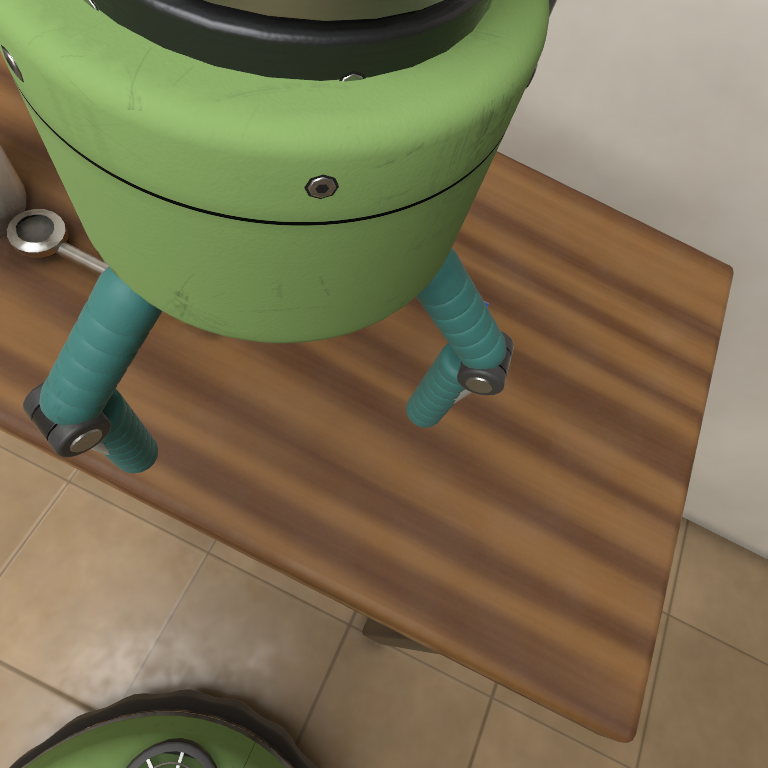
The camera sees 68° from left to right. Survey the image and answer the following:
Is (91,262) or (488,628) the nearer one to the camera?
(488,628)

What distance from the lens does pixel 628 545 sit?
38.6 cm

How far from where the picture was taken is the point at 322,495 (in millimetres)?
363

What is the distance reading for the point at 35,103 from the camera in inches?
2.96

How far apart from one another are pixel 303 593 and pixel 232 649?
15.5cm

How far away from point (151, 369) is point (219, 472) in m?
0.08

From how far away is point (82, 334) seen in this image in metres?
0.12

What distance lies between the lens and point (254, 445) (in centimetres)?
36.7

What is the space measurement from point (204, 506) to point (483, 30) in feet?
1.05

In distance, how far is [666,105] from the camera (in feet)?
1.86

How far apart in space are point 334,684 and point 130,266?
109.4 centimetres

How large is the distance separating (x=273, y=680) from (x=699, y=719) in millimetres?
836

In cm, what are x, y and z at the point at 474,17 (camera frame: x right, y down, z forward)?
(1.2, -4.9, 7.6)

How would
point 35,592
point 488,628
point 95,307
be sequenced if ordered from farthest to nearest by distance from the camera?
point 35,592, point 488,628, point 95,307

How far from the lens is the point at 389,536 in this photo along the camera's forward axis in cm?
36.0

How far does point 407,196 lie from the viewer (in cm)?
8.1

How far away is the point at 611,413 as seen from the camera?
0.42 m

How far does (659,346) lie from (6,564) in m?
1.11

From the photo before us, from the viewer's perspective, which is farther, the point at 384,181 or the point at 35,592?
the point at 35,592

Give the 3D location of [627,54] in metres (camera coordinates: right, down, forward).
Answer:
(0.233, -0.315, 0.543)

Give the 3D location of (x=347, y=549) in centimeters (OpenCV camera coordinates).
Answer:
(-2.3, 10.2, 35.2)

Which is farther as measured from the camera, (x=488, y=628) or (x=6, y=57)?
(x=488, y=628)

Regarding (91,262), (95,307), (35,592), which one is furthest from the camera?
(35,592)
